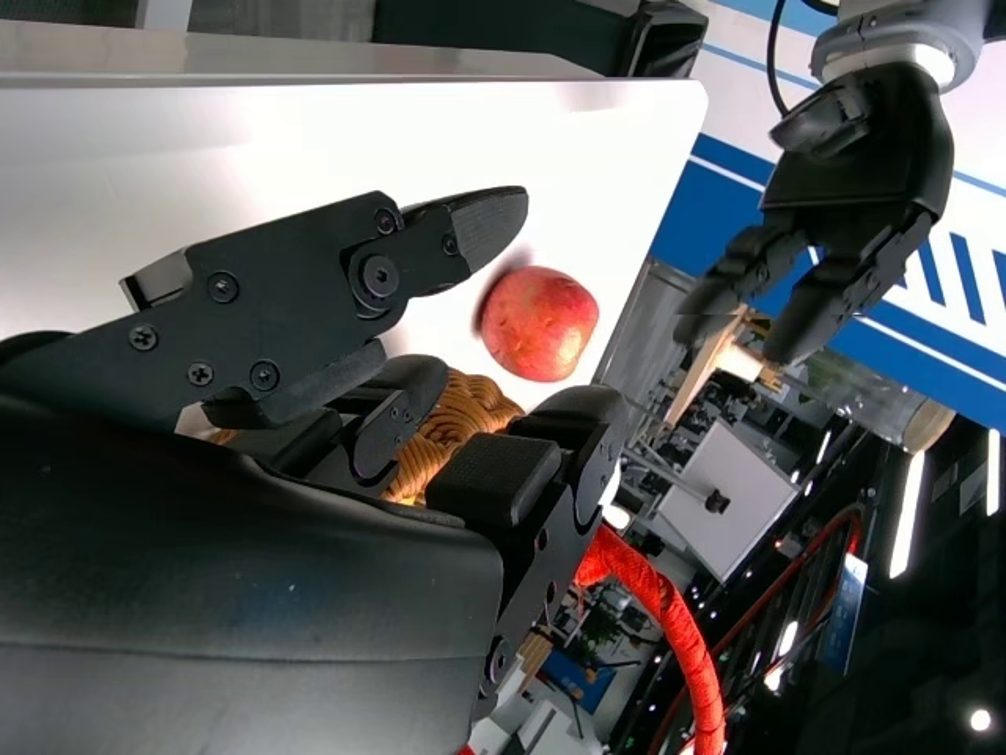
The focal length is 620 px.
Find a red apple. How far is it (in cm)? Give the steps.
Pixel: (539, 315)
Opposite edges: (511, 372), (560, 275)
Apparent size = √((560 - 511)² + (372 - 275)²) = 109 px
Real size ≈ 6.9 cm
Distance = focal length × real size / apparent size = 620 × 6.9 / 109 = 39.2 cm
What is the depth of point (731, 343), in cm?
163.3
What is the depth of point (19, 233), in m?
0.14
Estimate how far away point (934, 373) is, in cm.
114.6
